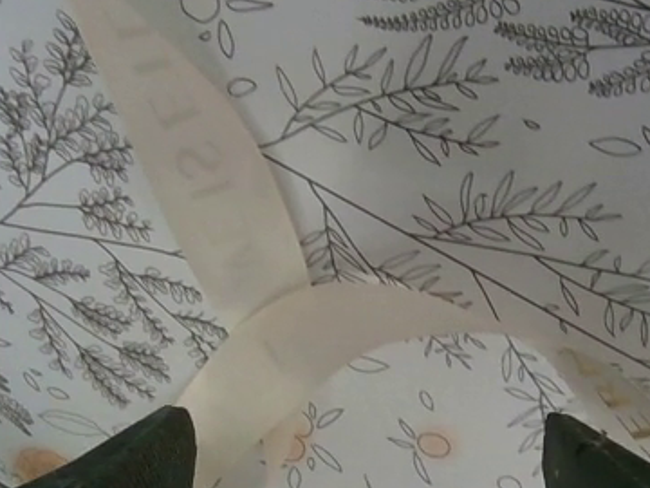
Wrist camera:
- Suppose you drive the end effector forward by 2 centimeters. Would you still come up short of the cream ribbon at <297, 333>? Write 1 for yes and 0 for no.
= 1
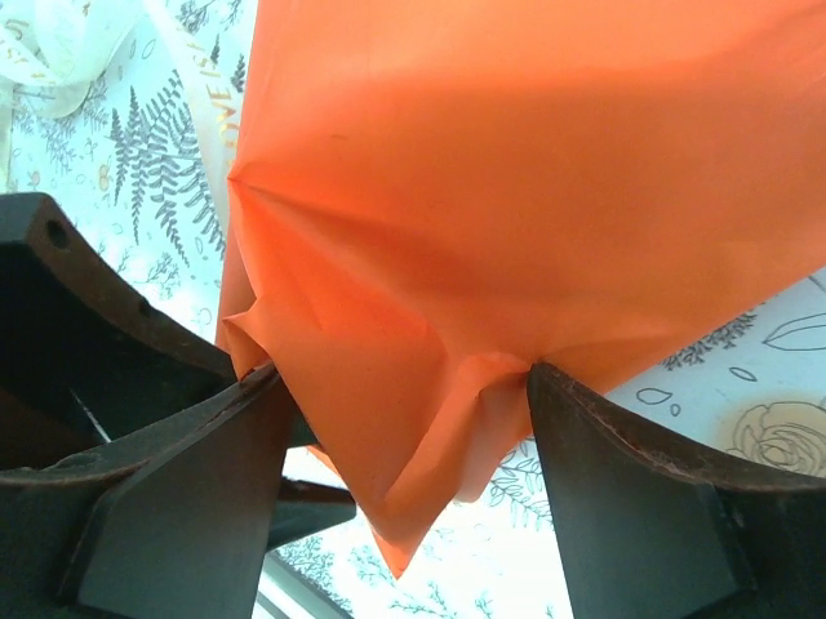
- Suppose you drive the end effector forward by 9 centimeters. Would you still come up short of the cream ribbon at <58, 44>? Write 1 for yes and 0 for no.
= 1
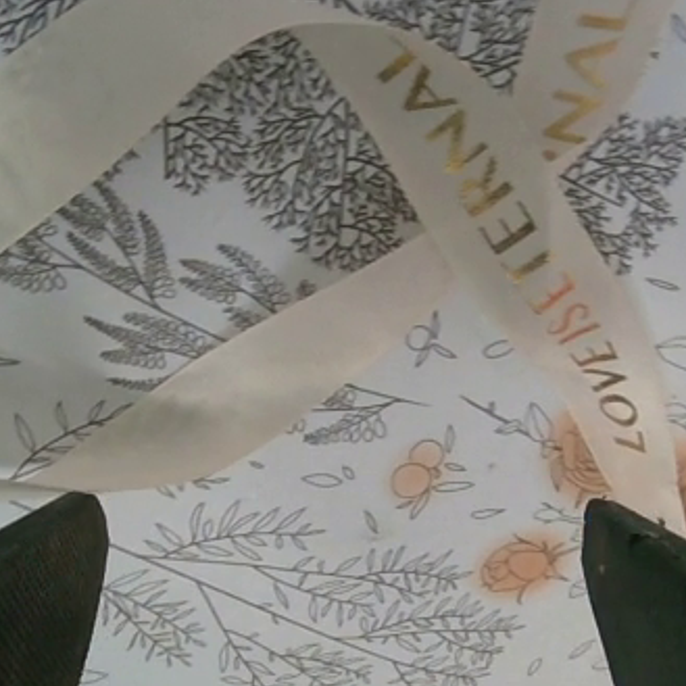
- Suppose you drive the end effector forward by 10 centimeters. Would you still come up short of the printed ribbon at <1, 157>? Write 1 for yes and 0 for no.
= 0
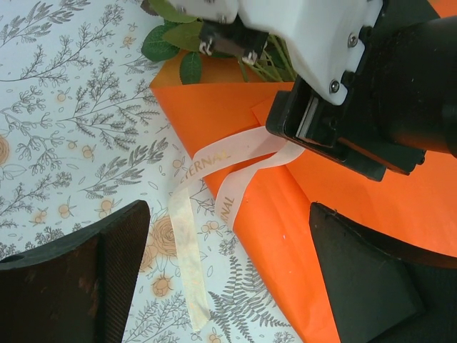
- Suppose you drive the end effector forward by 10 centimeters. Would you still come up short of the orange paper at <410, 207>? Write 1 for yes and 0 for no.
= 0
